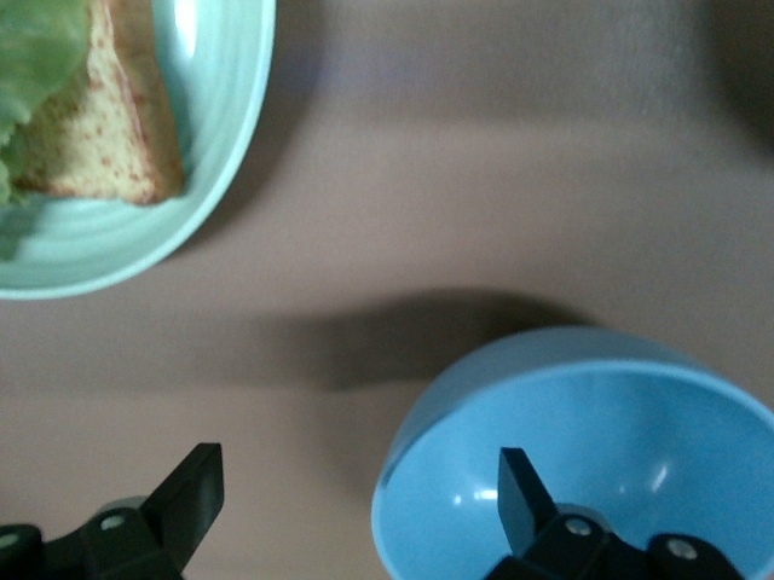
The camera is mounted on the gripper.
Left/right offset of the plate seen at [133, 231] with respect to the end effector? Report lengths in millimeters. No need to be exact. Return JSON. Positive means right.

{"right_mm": -78}

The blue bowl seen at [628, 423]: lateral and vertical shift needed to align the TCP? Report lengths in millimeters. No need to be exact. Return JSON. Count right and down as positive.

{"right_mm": 109, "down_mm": -6}

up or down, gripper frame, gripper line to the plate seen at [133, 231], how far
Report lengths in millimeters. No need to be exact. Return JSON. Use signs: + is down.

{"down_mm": -84}

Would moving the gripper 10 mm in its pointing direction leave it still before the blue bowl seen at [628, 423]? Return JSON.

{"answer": true}

